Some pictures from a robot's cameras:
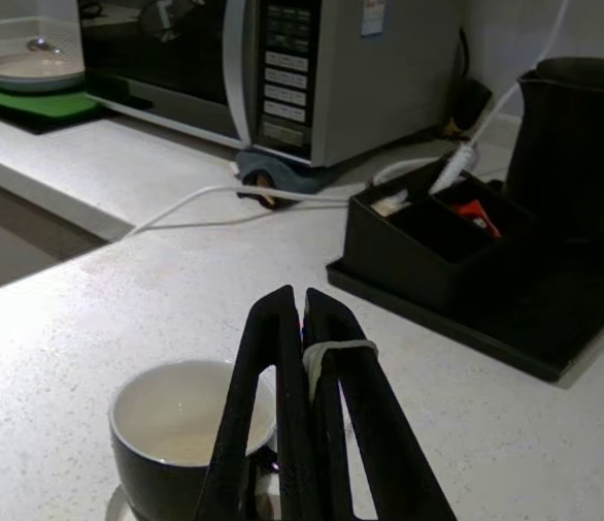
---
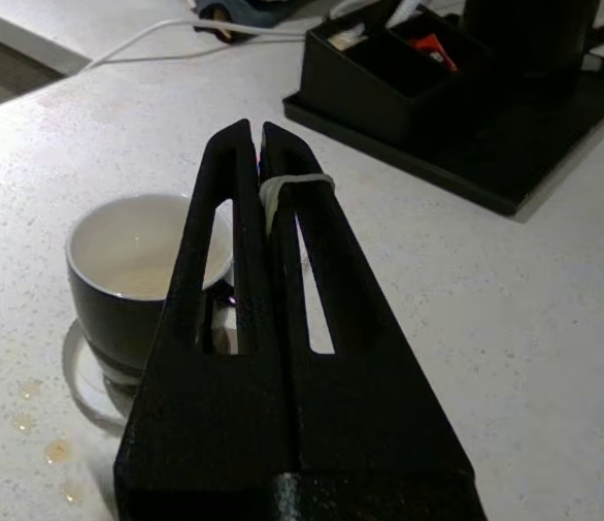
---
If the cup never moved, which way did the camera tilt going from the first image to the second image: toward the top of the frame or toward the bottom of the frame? Toward the bottom of the frame.
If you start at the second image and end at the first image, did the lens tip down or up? Up.
